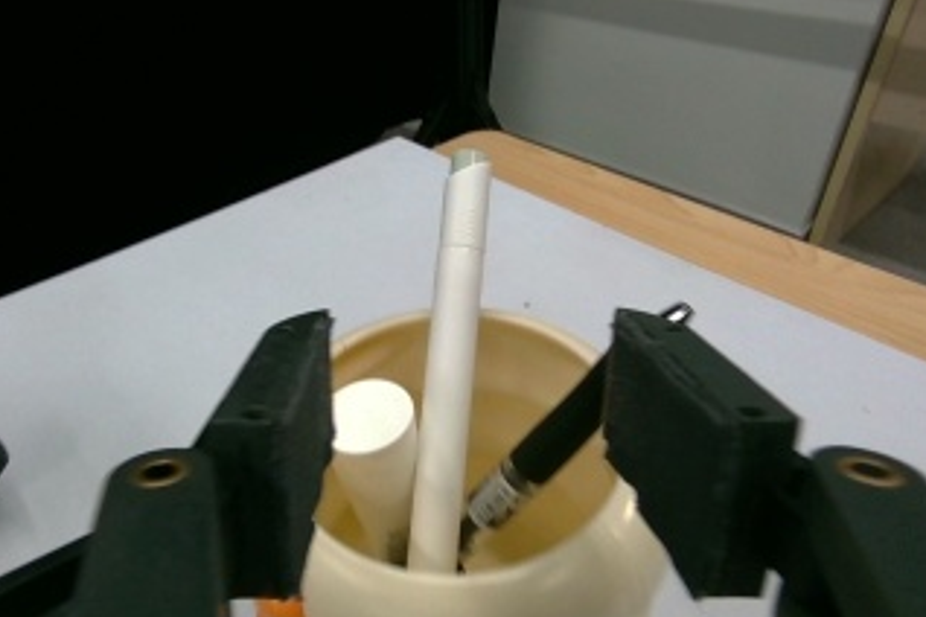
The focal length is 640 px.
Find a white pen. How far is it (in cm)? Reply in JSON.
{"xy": [449, 362], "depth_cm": 15.2}
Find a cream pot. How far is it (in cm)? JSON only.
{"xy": [528, 592], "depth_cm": 11.5}
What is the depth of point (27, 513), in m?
0.255
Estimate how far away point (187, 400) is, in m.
0.300
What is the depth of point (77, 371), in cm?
32.2
